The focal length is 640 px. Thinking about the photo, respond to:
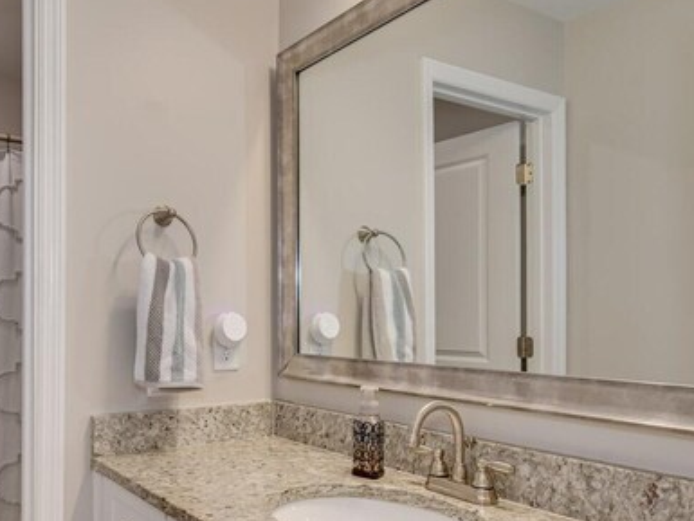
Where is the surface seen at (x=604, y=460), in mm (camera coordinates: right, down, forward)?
(412, 326, 1083)

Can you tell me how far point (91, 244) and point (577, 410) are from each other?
111cm

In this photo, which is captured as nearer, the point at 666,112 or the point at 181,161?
the point at 666,112

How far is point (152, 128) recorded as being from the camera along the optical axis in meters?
1.63

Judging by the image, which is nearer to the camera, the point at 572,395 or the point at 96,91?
the point at 572,395

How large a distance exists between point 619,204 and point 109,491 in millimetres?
1184

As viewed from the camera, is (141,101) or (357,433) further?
(141,101)

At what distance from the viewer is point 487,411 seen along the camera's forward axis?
127 cm

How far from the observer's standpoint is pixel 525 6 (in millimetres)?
1295

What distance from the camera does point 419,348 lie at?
1.46m

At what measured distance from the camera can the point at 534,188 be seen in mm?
1257

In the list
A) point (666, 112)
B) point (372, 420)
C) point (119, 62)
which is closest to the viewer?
point (666, 112)

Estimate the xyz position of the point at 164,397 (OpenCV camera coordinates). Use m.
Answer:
(-0.47, 0.35, 1.59)

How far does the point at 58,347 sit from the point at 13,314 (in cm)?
117

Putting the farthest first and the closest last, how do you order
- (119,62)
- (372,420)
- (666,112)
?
1. (119,62)
2. (372,420)
3. (666,112)

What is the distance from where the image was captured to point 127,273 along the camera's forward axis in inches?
61.5

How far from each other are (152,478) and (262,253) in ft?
2.47

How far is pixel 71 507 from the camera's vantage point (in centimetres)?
143

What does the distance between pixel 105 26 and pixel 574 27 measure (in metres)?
1.07

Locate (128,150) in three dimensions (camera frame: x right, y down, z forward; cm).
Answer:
(-55, -28, 159)

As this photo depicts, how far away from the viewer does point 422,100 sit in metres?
1.50

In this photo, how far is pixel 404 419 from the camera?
143 centimetres

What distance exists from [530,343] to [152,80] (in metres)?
1.12
